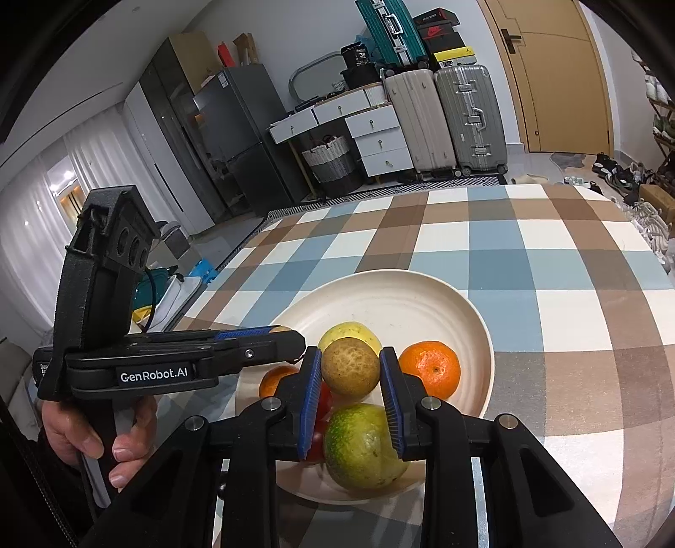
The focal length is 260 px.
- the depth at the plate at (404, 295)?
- Roughly 0.225 m.
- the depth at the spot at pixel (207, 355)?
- Roughly 0.102 m.
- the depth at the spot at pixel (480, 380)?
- Roughly 0.141 m.
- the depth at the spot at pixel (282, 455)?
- Roughly 0.065 m.
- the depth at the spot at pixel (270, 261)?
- Roughly 0.412 m.
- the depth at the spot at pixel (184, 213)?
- Roughly 2.792 m.
